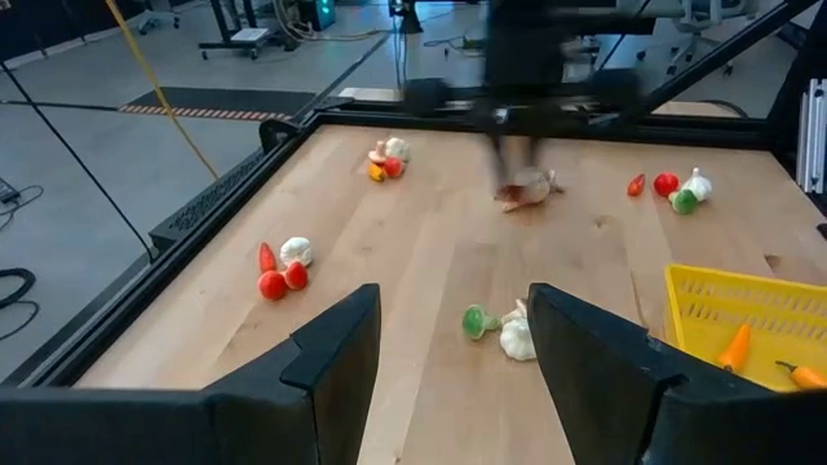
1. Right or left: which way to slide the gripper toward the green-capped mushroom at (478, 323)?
right
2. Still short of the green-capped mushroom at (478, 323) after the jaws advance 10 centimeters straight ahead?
yes
